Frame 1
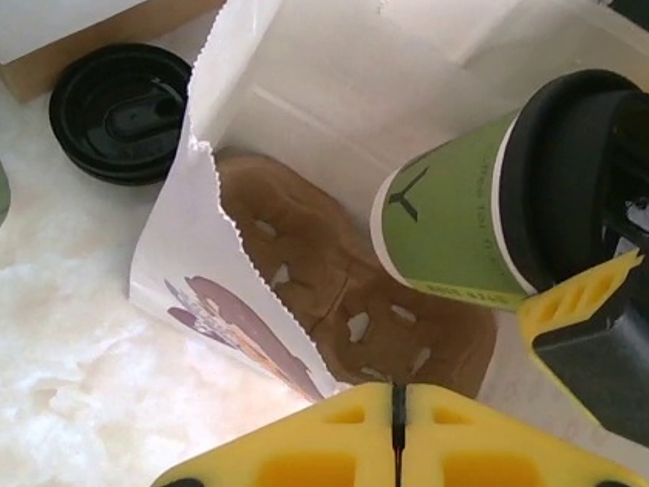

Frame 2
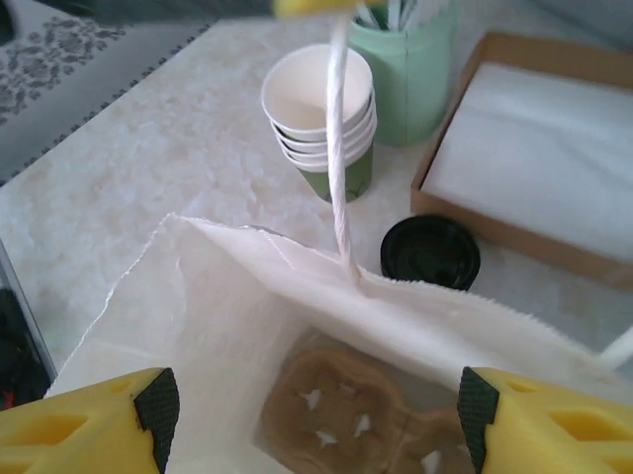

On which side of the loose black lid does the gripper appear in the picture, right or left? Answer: left
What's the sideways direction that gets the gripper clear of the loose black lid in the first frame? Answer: right
